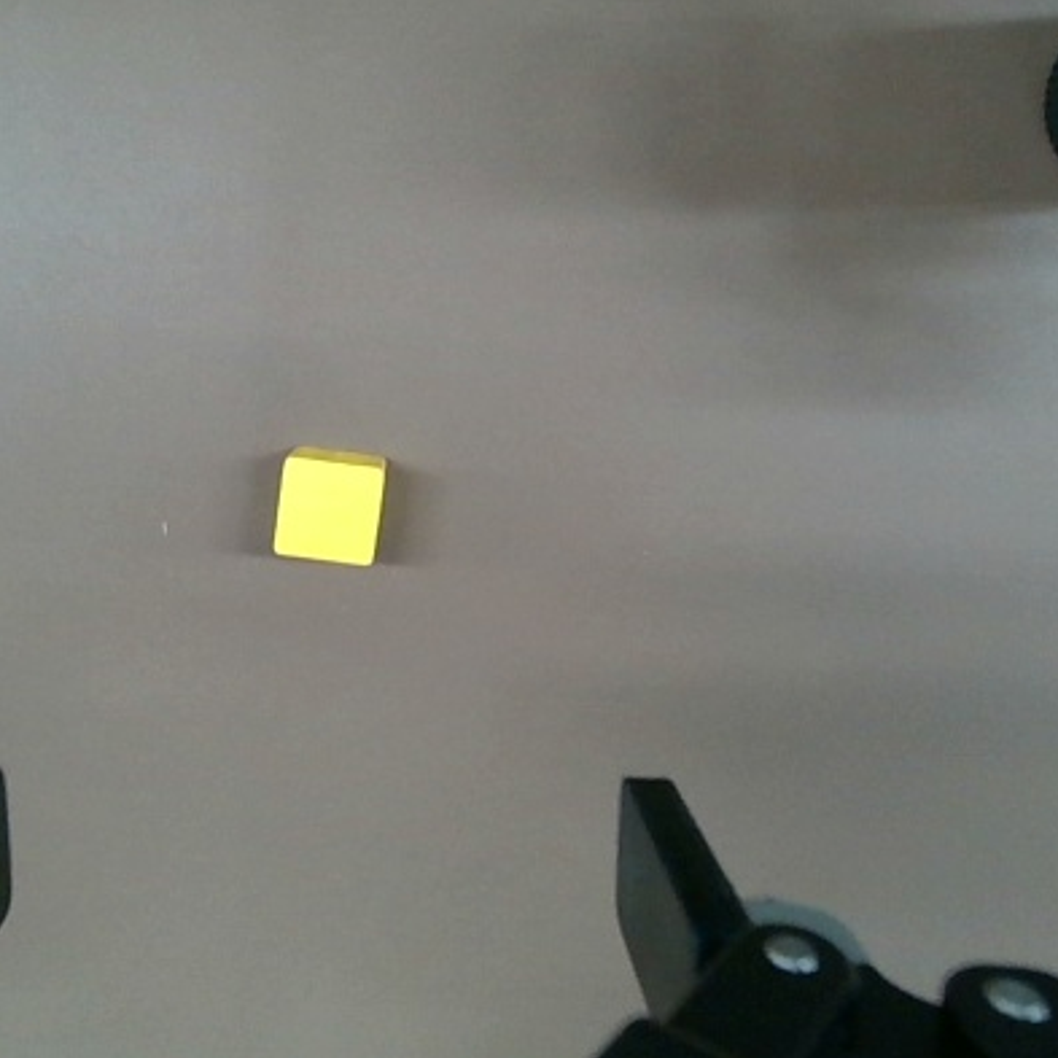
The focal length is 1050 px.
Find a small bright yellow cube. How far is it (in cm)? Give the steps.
Location: (335, 488)
Opposite edges: (323, 561), (337, 452)
Span in pixels = √((337 - 323)² + (561 - 452)²) = 110 px
True span ≈ 5.5 cm
Depth = focal length · true span / span in pixels = 1050 · 5.5 / 110 = 52.5 cm
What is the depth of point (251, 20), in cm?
54.3
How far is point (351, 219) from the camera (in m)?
0.551
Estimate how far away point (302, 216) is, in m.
0.551
